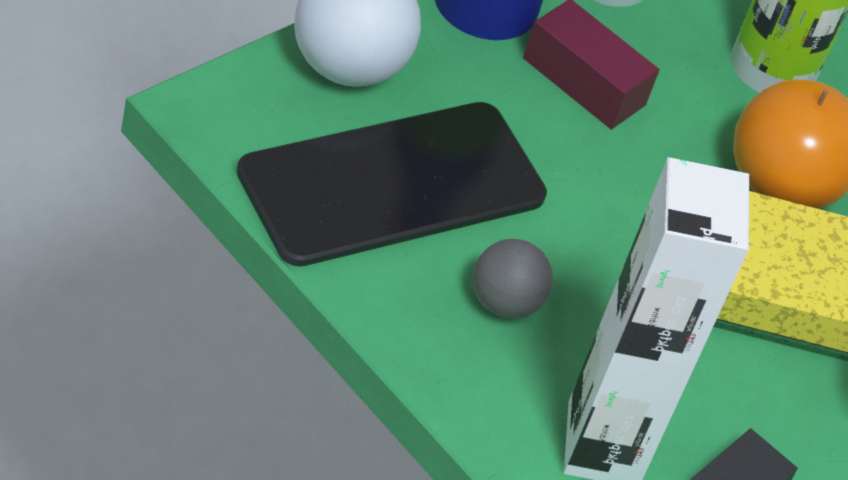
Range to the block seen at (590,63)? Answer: Around 1.35 m
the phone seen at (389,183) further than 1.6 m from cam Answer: Nope
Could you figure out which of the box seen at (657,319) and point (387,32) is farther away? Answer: Point (387,32)
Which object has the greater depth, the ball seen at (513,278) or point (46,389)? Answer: Point (46,389)
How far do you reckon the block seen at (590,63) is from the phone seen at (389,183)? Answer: Around 0.14 m
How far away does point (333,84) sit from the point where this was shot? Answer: Around 1.35 m
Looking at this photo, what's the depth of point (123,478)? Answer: Around 2.07 m
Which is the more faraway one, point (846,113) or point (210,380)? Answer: Point (210,380)
